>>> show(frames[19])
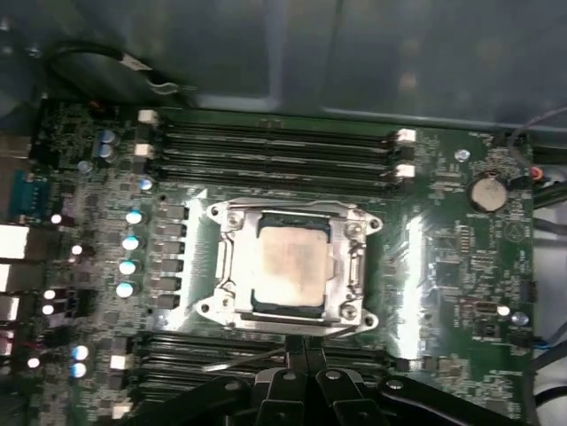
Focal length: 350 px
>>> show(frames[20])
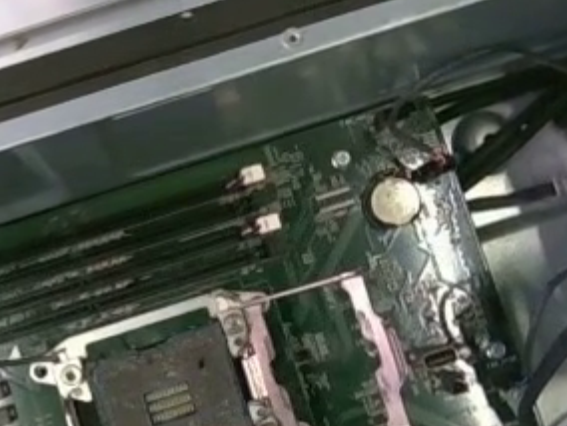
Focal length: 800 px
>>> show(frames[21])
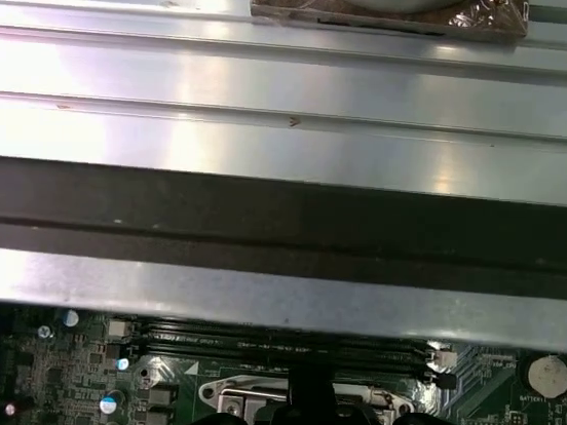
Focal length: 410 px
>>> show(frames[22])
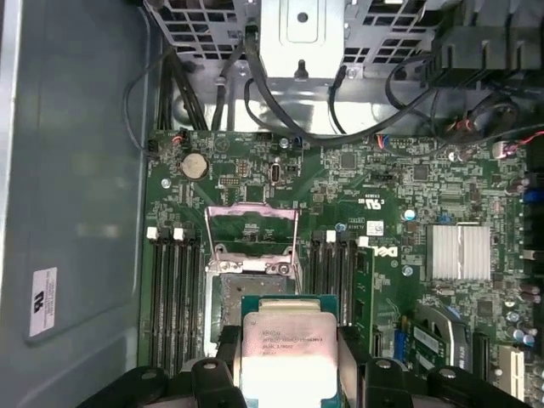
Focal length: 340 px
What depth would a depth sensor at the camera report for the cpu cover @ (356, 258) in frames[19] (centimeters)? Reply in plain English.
19.9 centimeters or so.
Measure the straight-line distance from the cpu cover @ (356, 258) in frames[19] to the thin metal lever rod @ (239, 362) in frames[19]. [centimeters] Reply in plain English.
About 8.7 centimeters apart.
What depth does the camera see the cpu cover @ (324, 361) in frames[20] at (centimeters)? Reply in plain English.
I'd say 33.1 centimeters.
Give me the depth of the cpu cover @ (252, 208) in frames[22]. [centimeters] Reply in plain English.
21.6 centimeters.
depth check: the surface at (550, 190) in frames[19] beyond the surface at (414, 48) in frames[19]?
Yes.
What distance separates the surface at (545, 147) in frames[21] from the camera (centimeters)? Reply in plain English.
Its depth is about 23.2 centimeters.
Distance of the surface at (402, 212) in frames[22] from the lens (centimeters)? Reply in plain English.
Depth: 26.6 centimeters.
